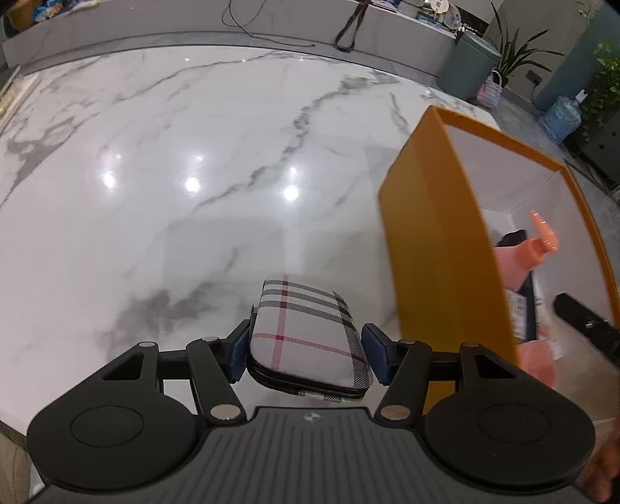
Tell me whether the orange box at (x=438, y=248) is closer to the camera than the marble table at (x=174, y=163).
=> yes
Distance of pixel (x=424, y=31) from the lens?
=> The depth is 113.1 centimetres.
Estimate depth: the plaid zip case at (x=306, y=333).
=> Approximately 13.3 centimetres.
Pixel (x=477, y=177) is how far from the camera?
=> Pixel (x=477, y=177) sits about 26.0 centimetres away.
